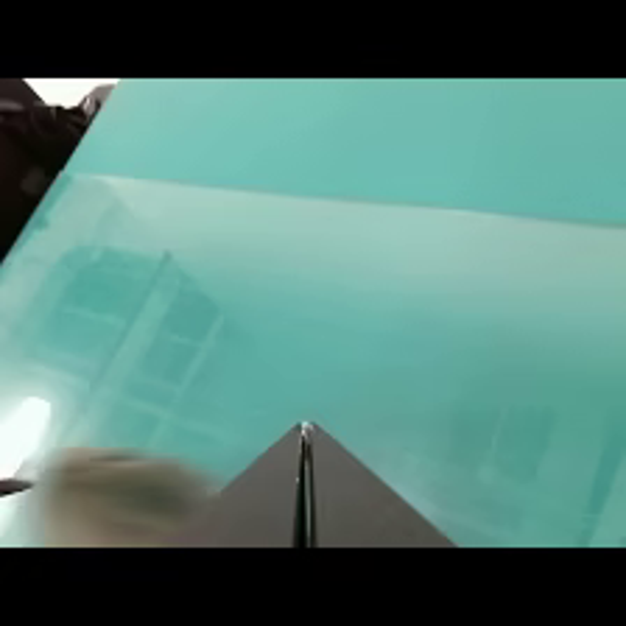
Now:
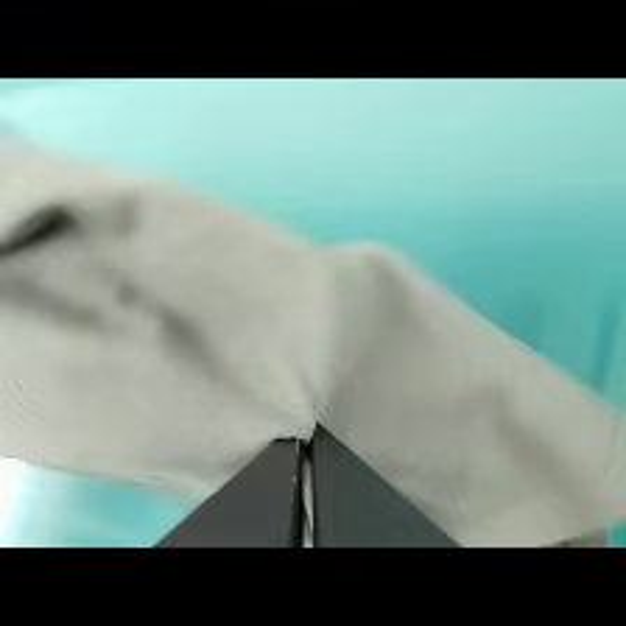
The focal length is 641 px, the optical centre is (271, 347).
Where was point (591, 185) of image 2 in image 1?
out of view
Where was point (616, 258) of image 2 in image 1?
out of view
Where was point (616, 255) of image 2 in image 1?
out of view
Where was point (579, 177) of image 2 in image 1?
out of view
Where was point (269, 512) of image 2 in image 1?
on the gripper
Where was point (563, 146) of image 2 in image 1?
out of view
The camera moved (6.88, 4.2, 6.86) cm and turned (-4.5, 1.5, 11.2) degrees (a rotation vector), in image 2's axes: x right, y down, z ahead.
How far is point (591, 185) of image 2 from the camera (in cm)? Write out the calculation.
Match in image 1: out of view, so can't triangulate
Estimated depth ≈ 45.1 cm
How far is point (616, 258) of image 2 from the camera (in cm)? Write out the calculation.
Match in image 1: out of view, so can't triangulate
Estimated depth ≈ 43.4 cm
